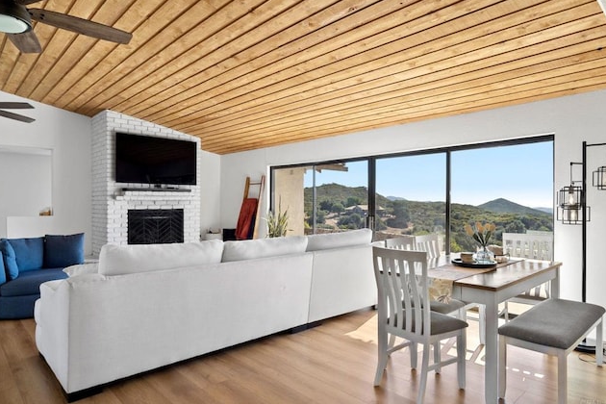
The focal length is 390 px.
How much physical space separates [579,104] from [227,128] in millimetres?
4794

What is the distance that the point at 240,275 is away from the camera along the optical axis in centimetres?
315

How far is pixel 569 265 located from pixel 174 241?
5926 millimetres

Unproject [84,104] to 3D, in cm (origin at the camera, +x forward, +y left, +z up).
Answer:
(606, 343, 153)

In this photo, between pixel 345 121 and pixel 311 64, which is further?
pixel 345 121

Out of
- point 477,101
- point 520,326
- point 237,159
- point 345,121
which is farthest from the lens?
point 237,159

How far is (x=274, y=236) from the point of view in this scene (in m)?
7.00

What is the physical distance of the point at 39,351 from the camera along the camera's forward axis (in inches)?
120

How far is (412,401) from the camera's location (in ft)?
8.14

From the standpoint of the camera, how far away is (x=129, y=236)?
649cm

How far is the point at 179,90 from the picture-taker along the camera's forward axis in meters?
4.95

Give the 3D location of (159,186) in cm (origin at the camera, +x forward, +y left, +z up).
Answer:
(691, 257, 28)

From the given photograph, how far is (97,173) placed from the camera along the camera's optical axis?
6.56m

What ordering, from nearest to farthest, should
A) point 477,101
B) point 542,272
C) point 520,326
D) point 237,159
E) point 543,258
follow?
point 520,326 < point 542,272 < point 543,258 < point 477,101 < point 237,159

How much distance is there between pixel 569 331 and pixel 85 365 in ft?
9.85

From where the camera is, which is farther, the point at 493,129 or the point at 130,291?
the point at 493,129

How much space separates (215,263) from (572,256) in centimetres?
343

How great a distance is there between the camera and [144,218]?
263 inches

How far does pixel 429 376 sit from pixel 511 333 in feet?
2.48

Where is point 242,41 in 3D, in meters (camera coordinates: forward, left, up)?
(3.46, 0.54, 1.43)

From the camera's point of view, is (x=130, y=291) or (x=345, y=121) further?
(x=345, y=121)

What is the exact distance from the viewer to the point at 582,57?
3.06 meters

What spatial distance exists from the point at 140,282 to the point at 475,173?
3937 millimetres
